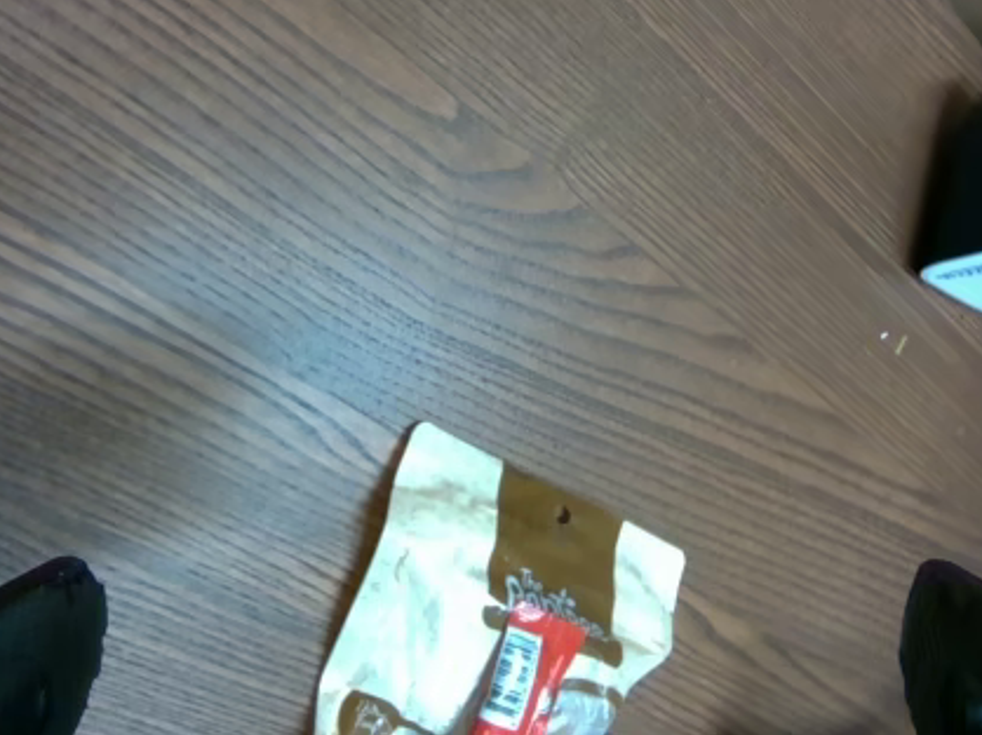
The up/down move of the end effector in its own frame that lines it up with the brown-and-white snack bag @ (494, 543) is 12.6 centimeters down.
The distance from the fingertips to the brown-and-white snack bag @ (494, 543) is 19.9 centimeters.
